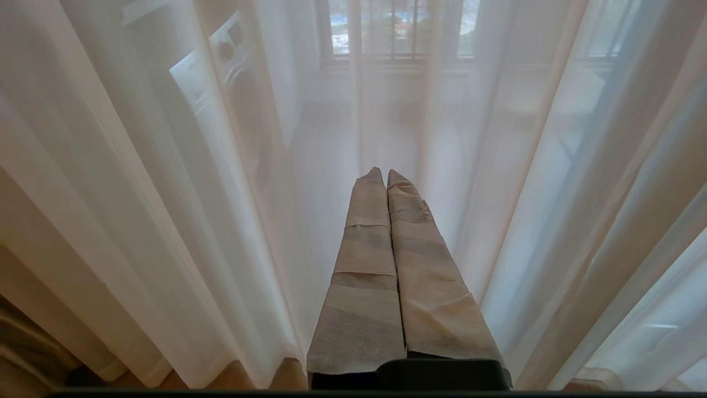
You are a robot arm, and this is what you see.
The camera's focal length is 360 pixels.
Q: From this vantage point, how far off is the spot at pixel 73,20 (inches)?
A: 18.2 in, roughly.
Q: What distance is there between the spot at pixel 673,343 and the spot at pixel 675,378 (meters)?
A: ~0.098 m
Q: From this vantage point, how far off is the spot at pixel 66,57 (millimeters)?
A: Roughly 481 mm from the viewpoint.
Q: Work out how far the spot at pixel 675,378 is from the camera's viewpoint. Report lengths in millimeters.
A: That's 750 mm.
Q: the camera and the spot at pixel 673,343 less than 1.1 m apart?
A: yes
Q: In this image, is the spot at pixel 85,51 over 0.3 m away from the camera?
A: yes
